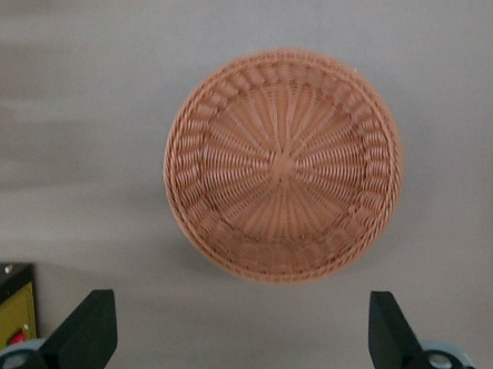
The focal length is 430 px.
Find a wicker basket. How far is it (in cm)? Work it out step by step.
Location: (283, 167)
Edge pixels: (200, 250), (367, 83)
Apparent size = sqrt((367 - 200)**2 + (250 - 83)**2) = 236 px
Actual size ~ 29.0 cm
Distance = focal length * actual size / apparent size = 430 * 29.0 / 236 = 52.8 cm
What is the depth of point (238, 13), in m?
0.56
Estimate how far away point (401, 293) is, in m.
0.62
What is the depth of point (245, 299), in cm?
61.1
